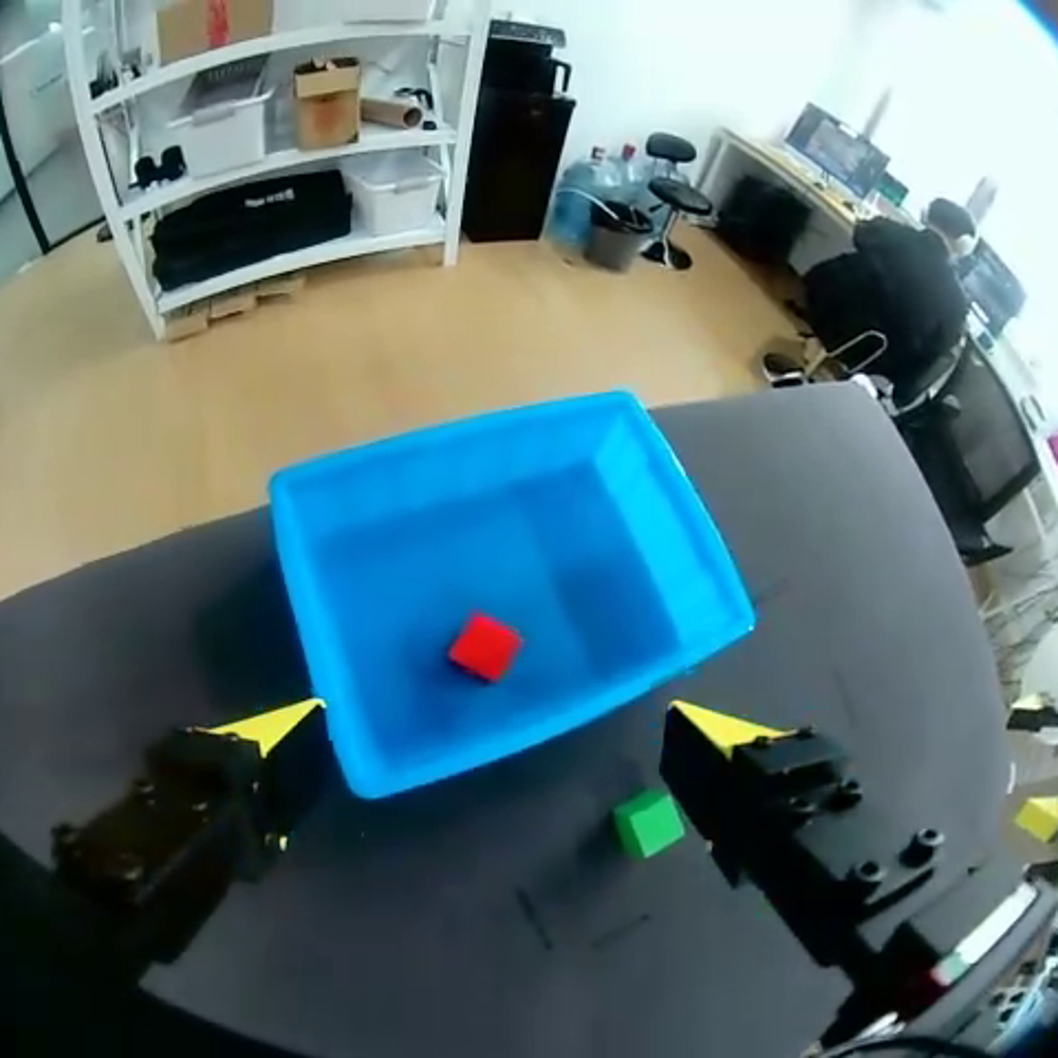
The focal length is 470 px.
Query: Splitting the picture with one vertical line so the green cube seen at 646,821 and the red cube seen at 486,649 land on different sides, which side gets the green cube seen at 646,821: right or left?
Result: Right.
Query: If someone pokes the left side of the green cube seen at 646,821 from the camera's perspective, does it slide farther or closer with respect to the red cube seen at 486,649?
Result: Farther.
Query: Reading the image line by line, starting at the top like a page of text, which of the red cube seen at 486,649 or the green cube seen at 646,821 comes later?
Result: The green cube.
